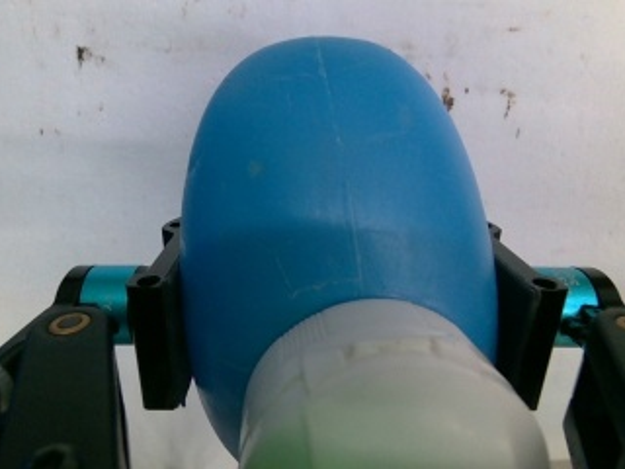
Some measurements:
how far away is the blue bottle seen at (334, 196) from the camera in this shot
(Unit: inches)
3.1
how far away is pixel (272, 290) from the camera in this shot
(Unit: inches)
3.0
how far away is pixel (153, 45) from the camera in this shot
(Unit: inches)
7.7
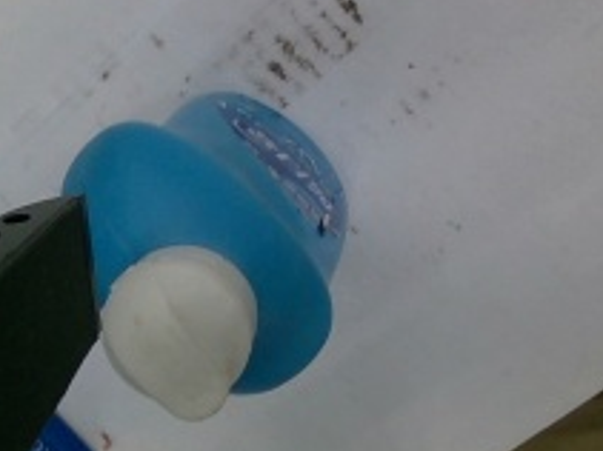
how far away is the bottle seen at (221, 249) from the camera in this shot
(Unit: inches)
5.8
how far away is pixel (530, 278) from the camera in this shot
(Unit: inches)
12.6
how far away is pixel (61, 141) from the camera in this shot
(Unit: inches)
12.6
